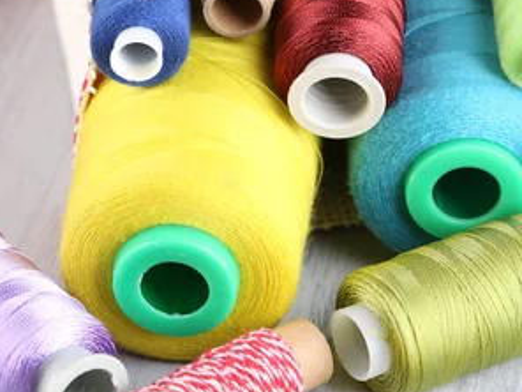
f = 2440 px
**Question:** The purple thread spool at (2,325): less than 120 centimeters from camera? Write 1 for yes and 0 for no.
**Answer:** 1

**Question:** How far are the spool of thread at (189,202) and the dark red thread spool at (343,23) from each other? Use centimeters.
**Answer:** I get 6.0 centimeters.

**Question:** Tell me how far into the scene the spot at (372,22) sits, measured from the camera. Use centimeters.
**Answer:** The depth is 59.1 centimeters.

